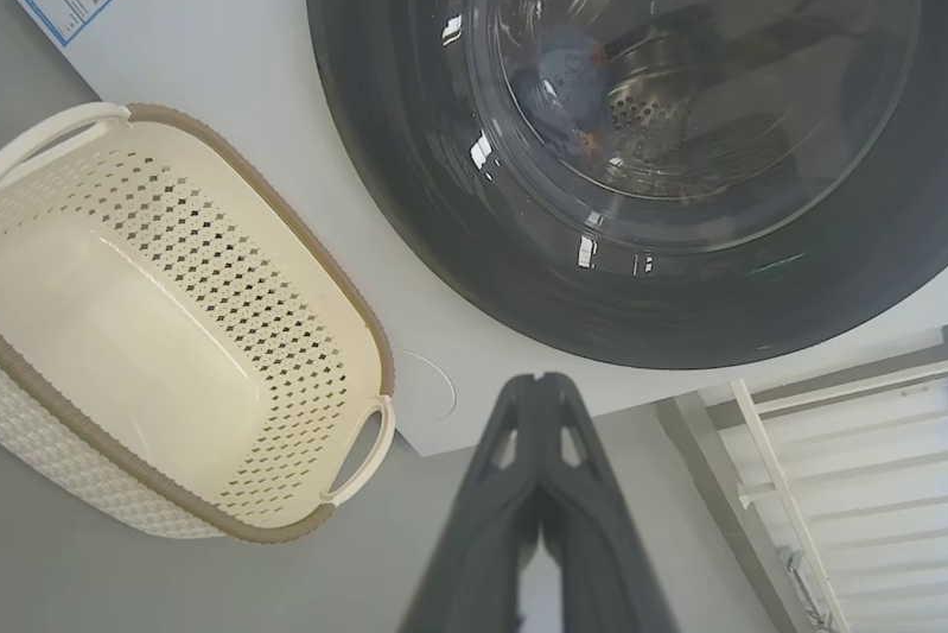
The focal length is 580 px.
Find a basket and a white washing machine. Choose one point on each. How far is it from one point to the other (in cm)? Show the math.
Basket: pixel (146, 331), depth ≈ 46.2 cm
White washing machine: pixel (853, 141), depth ≈ 38.7 cm
Offset across the image ≈ 55.0 cm
Depth offset = 46.2 - 38.7 = 7.5 cm
Total distance = sqrt(offset across the image^2 + depth offset^2) = sqrt(55.0^2 + 7.5^2) = 55.5 cm
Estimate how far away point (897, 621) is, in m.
1.801
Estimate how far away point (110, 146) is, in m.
0.378
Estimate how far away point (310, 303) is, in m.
0.496
